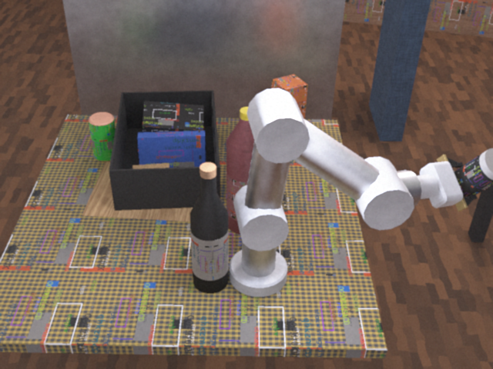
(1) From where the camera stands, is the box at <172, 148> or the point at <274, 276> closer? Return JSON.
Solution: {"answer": "point at <274, 276>"}
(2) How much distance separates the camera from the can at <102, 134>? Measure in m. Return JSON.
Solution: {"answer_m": 1.60}
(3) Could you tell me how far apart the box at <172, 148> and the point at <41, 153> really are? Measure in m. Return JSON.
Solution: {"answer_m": 1.54}
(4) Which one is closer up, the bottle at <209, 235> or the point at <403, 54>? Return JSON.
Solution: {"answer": "bottle at <209, 235>"}
